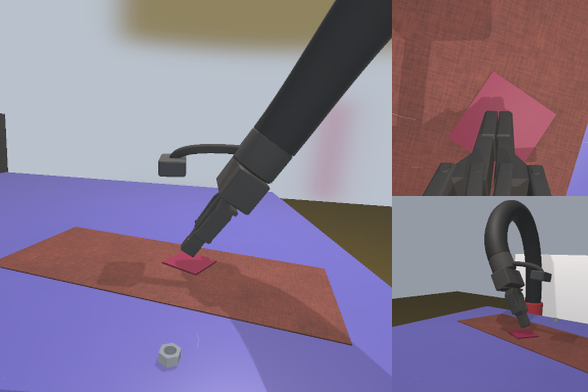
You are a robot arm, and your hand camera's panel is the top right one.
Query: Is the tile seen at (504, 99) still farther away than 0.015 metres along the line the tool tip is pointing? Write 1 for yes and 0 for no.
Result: 1
